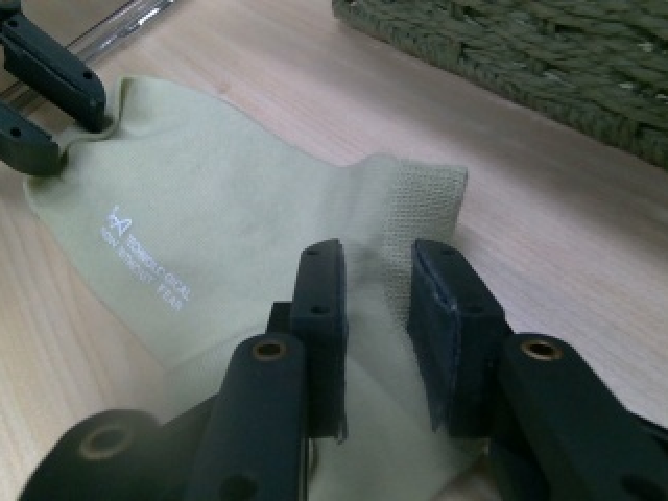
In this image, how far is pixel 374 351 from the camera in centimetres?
9.3

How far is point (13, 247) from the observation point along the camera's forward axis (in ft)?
0.526

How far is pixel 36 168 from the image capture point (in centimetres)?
15.1

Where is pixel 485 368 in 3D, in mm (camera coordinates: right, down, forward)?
(24, 18, 70)

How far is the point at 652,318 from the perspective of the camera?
0.329 feet

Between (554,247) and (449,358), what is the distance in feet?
0.193

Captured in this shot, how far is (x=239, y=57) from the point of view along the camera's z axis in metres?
0.183

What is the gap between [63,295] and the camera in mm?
144

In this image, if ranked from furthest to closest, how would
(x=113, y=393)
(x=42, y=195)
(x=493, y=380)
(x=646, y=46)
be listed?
(x=42, y=195), (x=113, y=393), (x=646, y=46), (x=493, y=380)

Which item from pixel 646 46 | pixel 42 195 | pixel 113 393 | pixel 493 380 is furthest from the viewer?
pixel 42 195

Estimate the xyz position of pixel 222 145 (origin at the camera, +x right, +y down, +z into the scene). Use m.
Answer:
(-0.037, -0.035, 0.152)

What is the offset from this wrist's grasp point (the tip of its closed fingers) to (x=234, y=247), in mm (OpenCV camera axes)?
(-36, -7, 8)

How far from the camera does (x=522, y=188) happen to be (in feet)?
0.405

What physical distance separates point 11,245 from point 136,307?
67mm

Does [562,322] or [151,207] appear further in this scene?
[151,207]

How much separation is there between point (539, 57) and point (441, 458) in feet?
0.340

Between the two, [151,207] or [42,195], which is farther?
[42,195]

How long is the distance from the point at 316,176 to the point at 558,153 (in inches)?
2.70

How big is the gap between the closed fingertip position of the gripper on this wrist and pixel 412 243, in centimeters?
1.8

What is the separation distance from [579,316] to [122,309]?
124mm

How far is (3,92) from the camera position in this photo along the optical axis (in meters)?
0.199

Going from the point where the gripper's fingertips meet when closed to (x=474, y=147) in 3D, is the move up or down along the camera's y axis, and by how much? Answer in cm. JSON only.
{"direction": "up", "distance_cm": 3.7}

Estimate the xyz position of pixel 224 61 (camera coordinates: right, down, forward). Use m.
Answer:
(-0.045, -0.077, 0.184)

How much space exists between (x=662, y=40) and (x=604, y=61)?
1.3 cm

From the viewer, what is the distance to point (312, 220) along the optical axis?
119 mm

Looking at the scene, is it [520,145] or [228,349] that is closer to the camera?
[228,349]

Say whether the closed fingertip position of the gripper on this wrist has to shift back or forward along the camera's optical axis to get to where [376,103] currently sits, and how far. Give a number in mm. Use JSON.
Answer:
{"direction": "forward", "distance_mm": 40}
